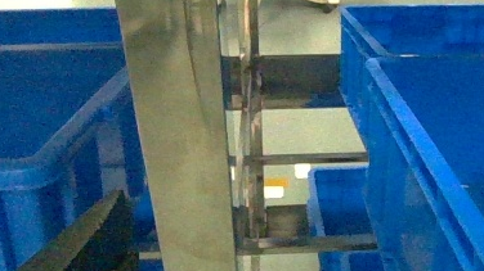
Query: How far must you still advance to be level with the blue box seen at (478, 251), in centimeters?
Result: About 11.0 cm.
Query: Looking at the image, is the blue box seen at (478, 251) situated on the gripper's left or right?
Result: Right, I think.
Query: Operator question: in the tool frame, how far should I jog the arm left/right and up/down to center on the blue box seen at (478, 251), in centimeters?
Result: It's 8.0 cm right and 13.1 cm down in the gripper's frame.
